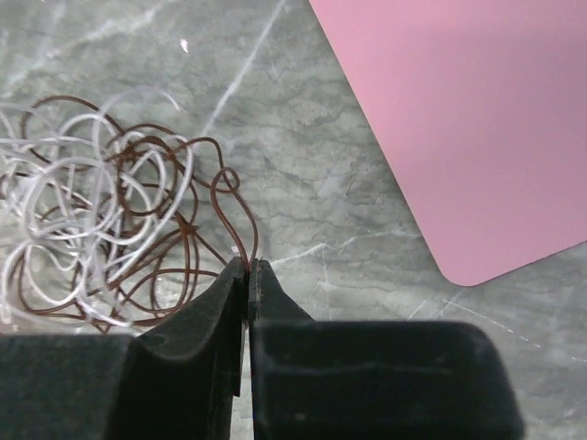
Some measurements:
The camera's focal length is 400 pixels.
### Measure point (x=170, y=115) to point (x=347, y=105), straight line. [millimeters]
It comes to 91 mm.

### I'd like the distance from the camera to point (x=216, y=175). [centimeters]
20.5 cm, roughly.

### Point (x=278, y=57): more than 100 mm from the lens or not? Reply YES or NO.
YES

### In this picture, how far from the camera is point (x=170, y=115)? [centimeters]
Depth: 20.4 cm.

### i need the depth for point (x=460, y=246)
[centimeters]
It's 19.1 cm away.

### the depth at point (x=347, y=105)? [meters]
Estimated at 0.192 m.

